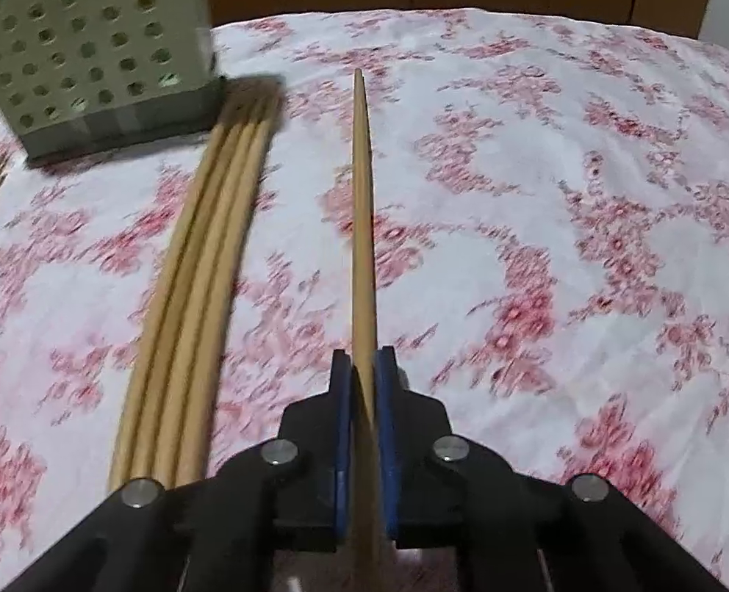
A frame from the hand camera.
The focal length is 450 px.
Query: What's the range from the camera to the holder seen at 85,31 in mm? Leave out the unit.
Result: 155
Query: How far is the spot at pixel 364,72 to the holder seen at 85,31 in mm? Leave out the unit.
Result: 160
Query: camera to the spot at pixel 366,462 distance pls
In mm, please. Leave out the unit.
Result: 118
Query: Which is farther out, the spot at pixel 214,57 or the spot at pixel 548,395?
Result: spot at pixel 214,57
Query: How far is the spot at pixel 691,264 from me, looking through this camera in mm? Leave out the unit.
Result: 154
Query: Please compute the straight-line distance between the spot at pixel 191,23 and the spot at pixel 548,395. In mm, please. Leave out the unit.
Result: 211
